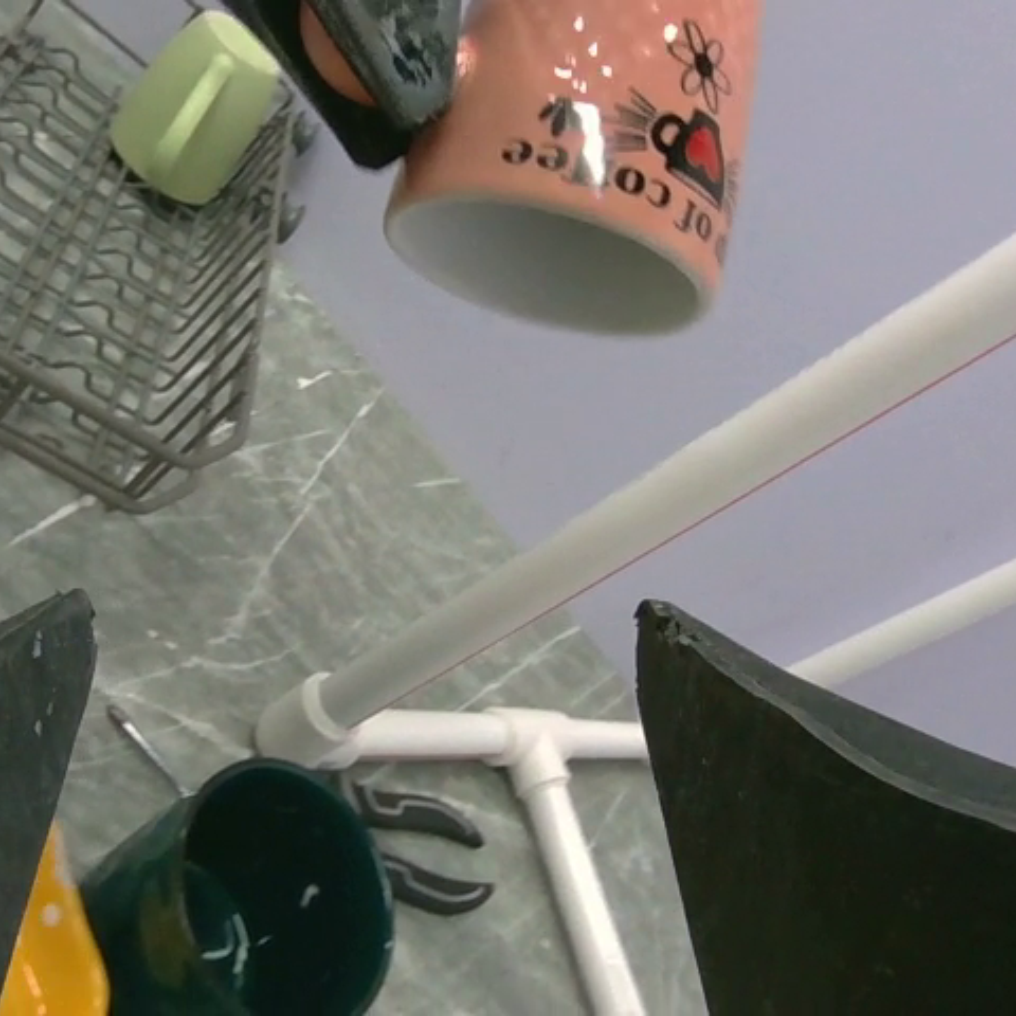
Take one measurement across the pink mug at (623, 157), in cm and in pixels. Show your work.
Physical size ≈ 5.9 cm
Edge pixels: (426, 124), (736, 177)
Size in pixels = sqrt((736 - 426)^2 + (177 - 124)^2) = 314 px
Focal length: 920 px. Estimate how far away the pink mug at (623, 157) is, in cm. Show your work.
Depth = focal length * physical size / size in pixels = 920 * 5.9 / 314 = 17.3 cm
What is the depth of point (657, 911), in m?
0.59
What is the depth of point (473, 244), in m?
0.19
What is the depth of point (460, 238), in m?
0.19
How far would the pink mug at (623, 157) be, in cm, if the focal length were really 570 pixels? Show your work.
Depth = focal length * physical size / size in pixels = 570 * 5.9 / 314 = 10.7 cm
